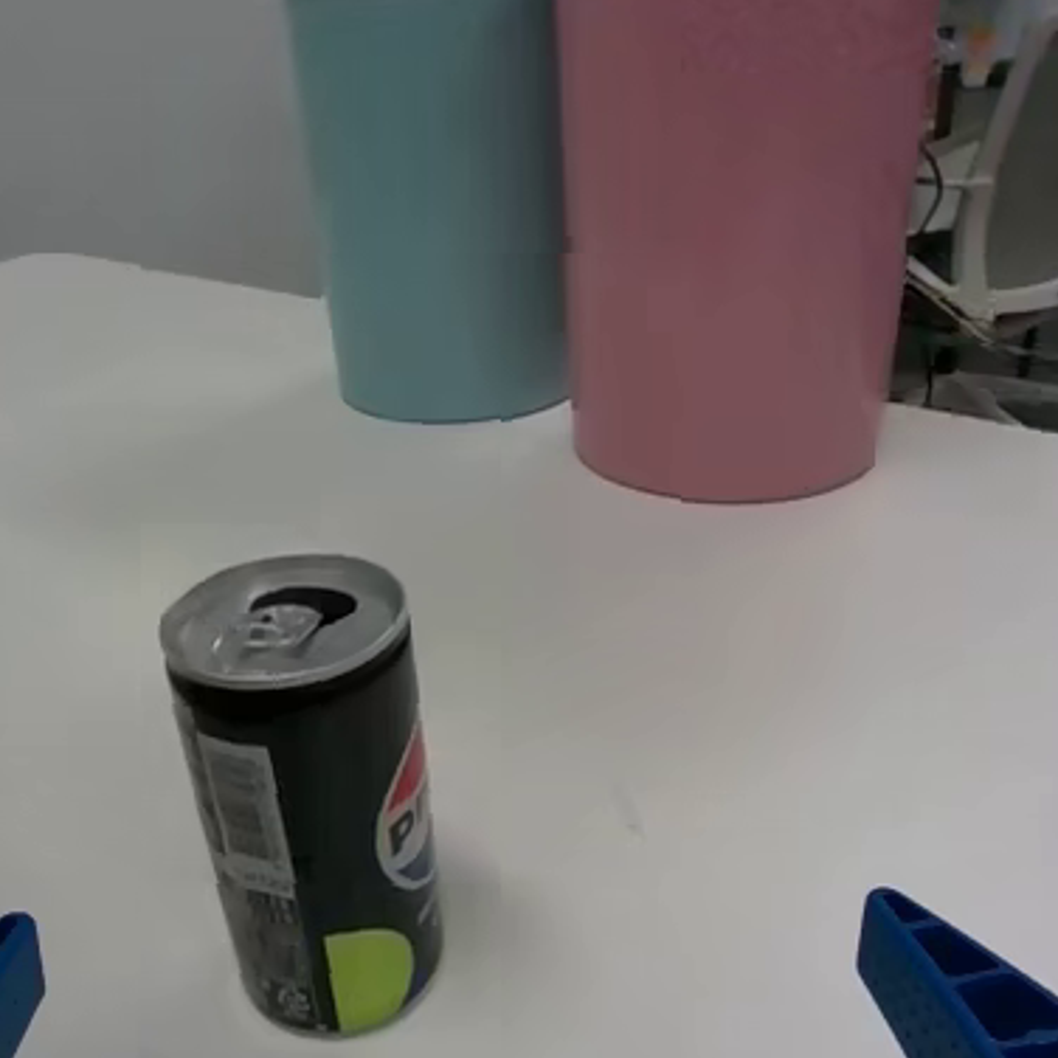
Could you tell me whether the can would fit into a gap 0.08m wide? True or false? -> true
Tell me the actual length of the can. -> about 0.115m
